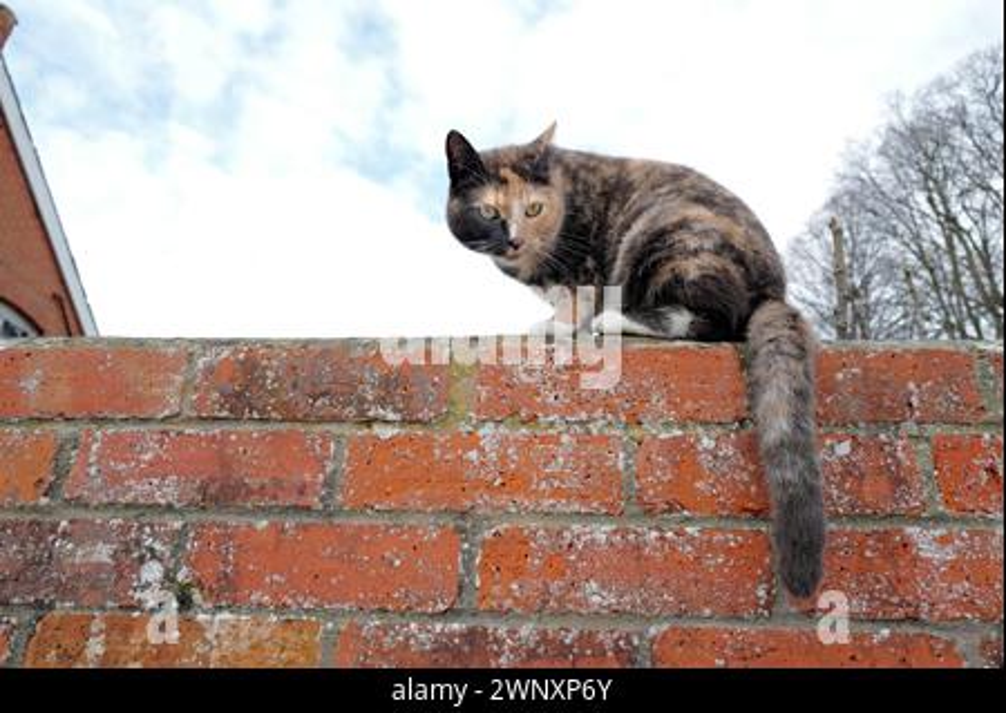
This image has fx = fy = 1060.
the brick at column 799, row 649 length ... 215 mm
